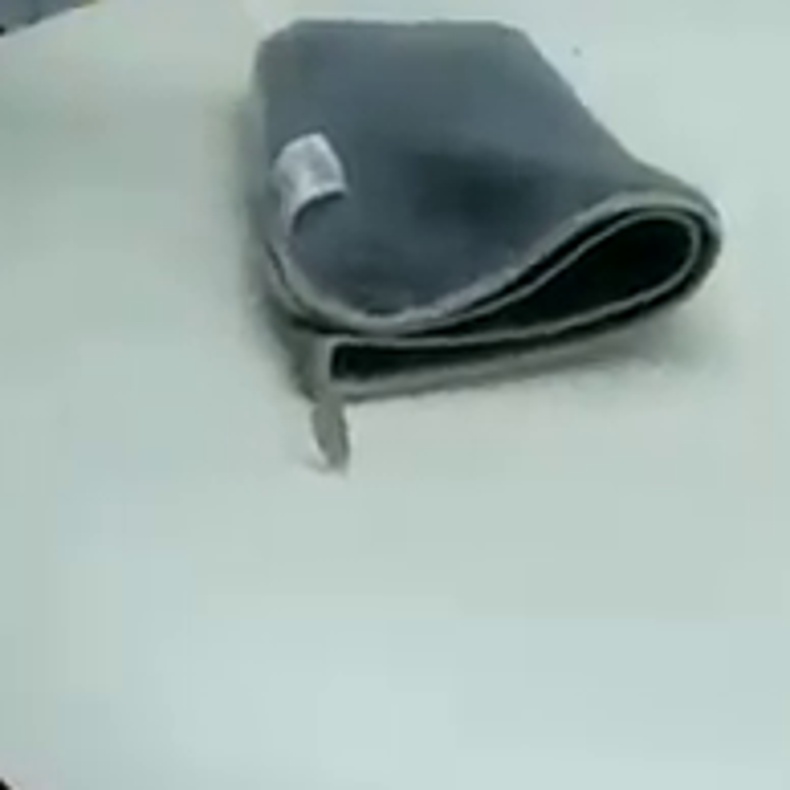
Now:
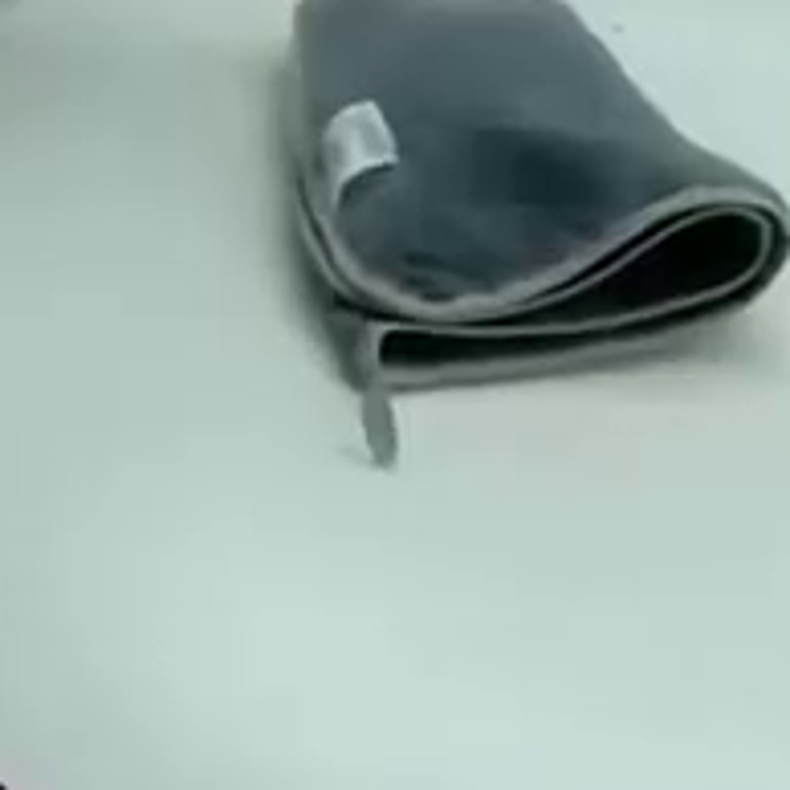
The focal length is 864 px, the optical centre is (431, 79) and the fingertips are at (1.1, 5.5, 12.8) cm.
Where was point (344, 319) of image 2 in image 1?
[299, 337]
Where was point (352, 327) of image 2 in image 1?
[306, 344]
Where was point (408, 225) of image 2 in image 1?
[355, 246]
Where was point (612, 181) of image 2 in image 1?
[547, 194]
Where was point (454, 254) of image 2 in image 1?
[398, 271]
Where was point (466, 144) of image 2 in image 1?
[408, 168]
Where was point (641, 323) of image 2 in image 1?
[579, 327]
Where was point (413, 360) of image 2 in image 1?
[362, 371]
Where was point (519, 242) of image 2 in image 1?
[458, 256]
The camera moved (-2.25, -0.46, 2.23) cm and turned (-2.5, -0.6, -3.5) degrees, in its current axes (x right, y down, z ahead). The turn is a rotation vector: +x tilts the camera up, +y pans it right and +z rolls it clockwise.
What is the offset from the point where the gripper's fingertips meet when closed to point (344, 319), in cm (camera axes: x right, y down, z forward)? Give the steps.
Match in image 1: (299, 337)
Lens distortion: too large to triangulate
Depth by eye ≈ 30.8 cm
Right of the camera ≈ -3.2 cm
Down from the camera ≈ 8.8 cm
From the fingertips = (right, down, depth) − fingertips = (-3.2, 8.8, 30.8) − (1.1, 5.5, 12.8) = (-4.3, 3.3, 18.0) cm
Would the fingertips close on that exact spot? no
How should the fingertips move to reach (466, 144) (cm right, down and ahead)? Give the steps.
Match in image 1: (408, 168)
Lens distortion: small
Corrected for the turn = (408, 168) rotated by (2.5, 0.6, 3.5) degrees = (413, 129)
Parallax in x = 413 − 466 = -53 px
Pixels from centre = 413 − 431 = -18 px
Depth = (focal length × move right − pixels from centre × move ahead) ÷ parallax = (864 × (-2.25) − (-18) × 2.23) ÷ (-53) = (-1944 − (-40.14)) ÷ (-53) = -1903.86 ÷ (-53) = 35.9 cm
Right of the camera = (x − centre x) × depth ÷ focal length = (466 − 431) × 35.9 ÷ 864 = 1.5 cm
Down from the camera = (y − centre y) × depth ÷ focal length = (144 − 79) × 35.9 ÷ 864 = 2.7 cm
From the fingertips = (right, down, depth) − fingertips = (1.5, 2.7, 35.9) − (1.1, 5.5, 12.8) = (0.4, -2.8, 23.1) cm
Would the fingertips close on that exact spot? no
